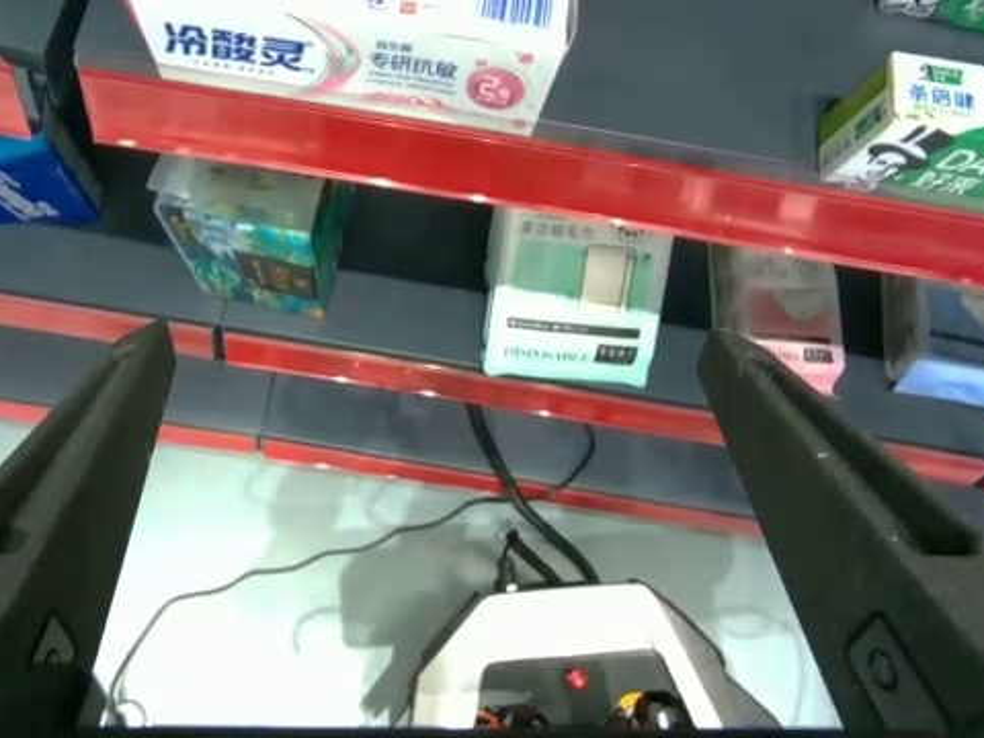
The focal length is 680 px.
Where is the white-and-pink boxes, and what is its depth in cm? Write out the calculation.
Pixel: (353, 52)
Edge pixels: (156, 68), (558, 68)
Span in the image = 558 − 156 = 402 px
True span ≈ 19.0 cm
Depth = focal length × true span ÷ span in the image = 680 × 19.0 ÷ 402 = 32.1 cm
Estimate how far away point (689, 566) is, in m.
1.188
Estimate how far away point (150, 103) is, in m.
0.342
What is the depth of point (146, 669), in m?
1.131
